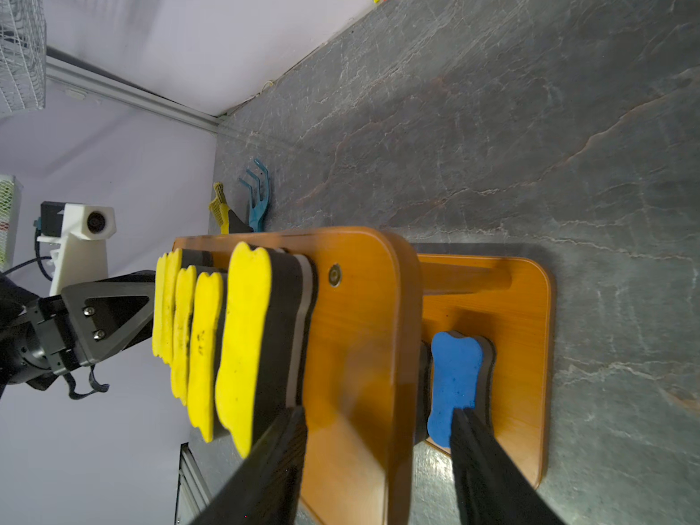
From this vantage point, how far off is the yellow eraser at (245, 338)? 0.115 m
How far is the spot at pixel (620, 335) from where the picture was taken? 0.151 m
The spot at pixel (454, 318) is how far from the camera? 0.213 m
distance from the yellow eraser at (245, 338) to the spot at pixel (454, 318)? 0.151 m
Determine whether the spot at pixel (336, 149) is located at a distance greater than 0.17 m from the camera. yes
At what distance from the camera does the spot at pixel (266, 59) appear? 0.471 m
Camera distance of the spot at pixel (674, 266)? 0.136 m
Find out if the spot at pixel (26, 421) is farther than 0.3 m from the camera yes
